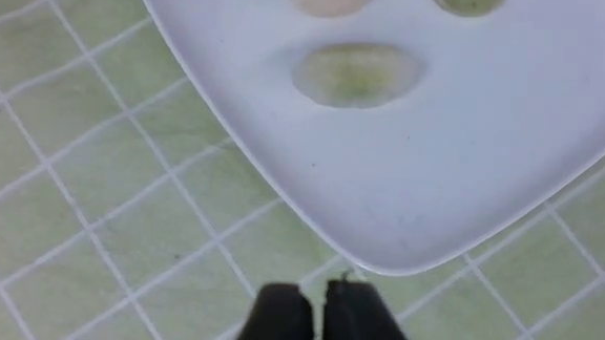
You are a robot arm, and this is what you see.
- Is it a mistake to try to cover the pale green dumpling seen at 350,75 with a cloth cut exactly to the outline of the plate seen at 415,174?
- no
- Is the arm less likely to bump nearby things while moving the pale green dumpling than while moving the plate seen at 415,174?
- yes
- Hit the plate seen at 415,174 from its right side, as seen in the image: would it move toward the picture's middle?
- yes
